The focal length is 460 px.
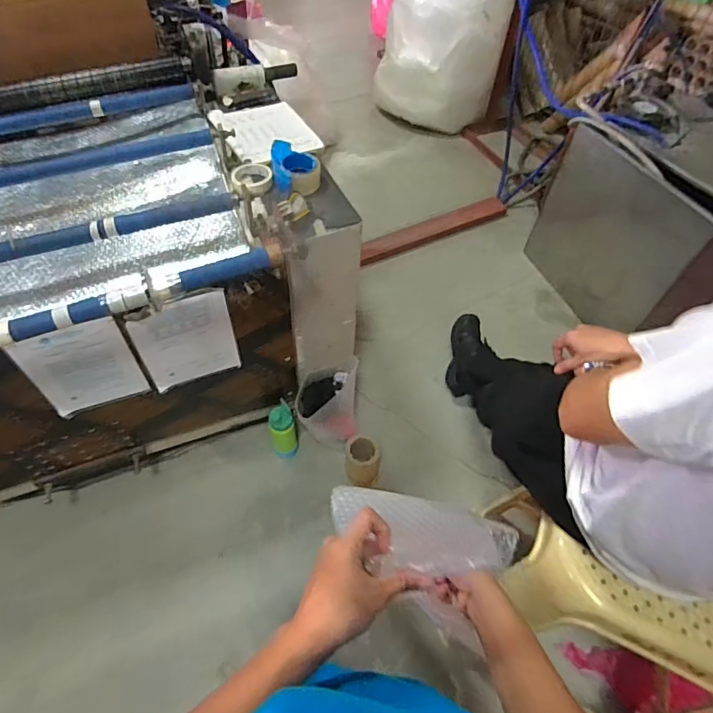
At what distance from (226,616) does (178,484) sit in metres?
0.373

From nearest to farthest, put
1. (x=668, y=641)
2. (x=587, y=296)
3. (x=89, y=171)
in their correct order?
(x=668, y=641)
(x=89, y=171)
(x=587, y=296)

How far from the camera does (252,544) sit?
4.380ft

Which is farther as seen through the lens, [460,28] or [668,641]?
[460,28]

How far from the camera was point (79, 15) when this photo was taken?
1.356 meters

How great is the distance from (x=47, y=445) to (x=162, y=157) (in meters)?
0.800

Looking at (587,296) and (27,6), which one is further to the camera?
(587,296)

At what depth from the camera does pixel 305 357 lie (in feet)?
4.233

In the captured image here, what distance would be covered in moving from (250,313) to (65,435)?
1.993 ft

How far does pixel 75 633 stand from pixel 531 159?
9.422 ft

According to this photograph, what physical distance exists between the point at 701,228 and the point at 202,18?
1.532 metres

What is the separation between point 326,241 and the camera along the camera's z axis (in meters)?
0.947

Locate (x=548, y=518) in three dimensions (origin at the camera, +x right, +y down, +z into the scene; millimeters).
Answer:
(315, 267, 855)

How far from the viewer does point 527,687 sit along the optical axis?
0.445 metres

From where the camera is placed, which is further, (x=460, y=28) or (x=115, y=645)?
(x=460, y=28)

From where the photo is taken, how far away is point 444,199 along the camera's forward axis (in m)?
2.561

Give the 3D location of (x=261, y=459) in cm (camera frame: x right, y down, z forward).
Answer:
(-30.0, 30.4, 139.9)

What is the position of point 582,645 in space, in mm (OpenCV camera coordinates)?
(529, 685, 1264)

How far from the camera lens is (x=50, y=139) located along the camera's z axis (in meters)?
1.108

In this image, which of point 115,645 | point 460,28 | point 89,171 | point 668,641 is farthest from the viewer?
point 460,28

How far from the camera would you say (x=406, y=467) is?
1533 mm

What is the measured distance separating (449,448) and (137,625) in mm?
1015

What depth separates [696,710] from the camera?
3.467 feet
